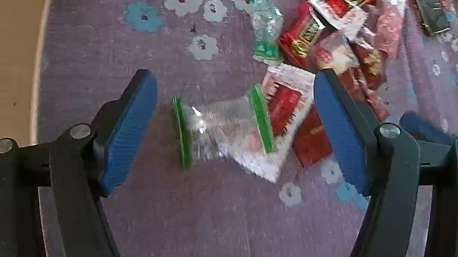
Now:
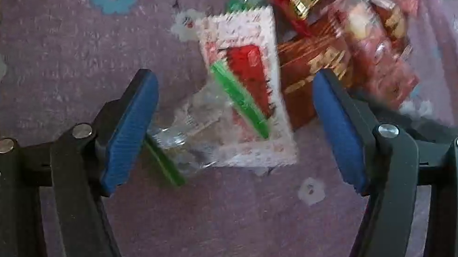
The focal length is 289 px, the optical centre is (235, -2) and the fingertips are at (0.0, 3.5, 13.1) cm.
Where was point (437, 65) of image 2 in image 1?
[411, 102]
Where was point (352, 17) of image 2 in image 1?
[335, 54]
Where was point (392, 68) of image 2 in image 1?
[366, 101]
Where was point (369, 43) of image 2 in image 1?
[348, 78]
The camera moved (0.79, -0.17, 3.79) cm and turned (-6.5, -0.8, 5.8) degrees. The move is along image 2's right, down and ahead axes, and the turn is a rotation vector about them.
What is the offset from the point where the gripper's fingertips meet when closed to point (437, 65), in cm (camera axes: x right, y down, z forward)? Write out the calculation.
Same point in image 1: (411, 102)
Lens distortion: too large to triangulate
Depth ≈ 22.3 cm
Right of the camera ≈ 19.5 cm
Down from the camera ≈ 6.4 cm
Offset = (right, down, depth) - fingertips = (19.5, 6.4, 22.3) - (0.0, 3.5, 13.1) = (19.5, 2.9, 9.2) cm
Would closing now pinch that exact spot? no
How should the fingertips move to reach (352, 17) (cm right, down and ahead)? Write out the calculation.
Same point in image 1: (335, 54)
Lens distortion: small
Without the rotation = (335, 54) rotated by (6.5, 0.8, -5.8) degrees = (342, 10)
Shift in x = 342 - 352 = -10 px
Pixels from centre = 342 - 235 = 107 px
Depth = (focal length * move right - pixels from centre * move ahead) / shift = (289 * 0.79 - 107 * 3.79) / (-10) = (228.31 - 405.53) / (-10) = -177.22 / (-10) = 17.7 cm
Right of the camera ≈ 7.7 cm
Down from the camera ≈ 1.2 cm
Offset = (right, down, depth) - fingertips = (7.7, 1.2, 17.7) - (0.0, 3.5, 13.1) = (7.7, -2.3, 4.6) cm
Would closing now pinch that exact spot? no
